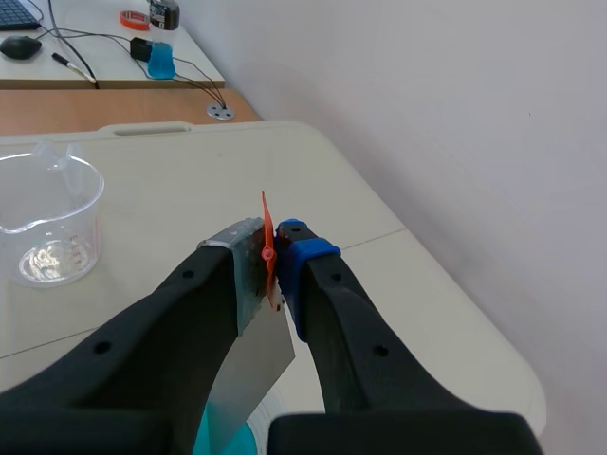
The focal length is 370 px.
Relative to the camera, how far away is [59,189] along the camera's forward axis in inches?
13.06

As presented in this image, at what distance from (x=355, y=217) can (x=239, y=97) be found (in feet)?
2.267

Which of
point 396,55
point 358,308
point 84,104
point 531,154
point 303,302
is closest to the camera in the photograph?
point 358,308

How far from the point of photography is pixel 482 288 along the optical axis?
614 mm

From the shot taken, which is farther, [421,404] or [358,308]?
[358,308]

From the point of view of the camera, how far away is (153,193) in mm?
434

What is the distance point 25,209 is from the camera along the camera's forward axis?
1.061 feet

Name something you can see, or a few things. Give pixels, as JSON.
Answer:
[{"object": "orange handle", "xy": [266, 237]}]

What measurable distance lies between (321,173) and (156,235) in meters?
0.262

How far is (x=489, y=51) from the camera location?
525 mm

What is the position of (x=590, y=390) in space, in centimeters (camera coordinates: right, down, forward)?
(39.5, 23.2, 51.4)

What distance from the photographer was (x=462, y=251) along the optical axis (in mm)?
628

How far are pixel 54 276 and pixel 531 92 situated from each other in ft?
1.941

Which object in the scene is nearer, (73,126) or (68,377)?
(68,377)

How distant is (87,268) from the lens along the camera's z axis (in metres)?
0.330

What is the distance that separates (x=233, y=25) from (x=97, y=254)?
900mm

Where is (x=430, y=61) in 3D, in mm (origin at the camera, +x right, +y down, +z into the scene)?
(197, -267, 599)

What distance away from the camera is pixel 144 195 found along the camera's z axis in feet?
1.401
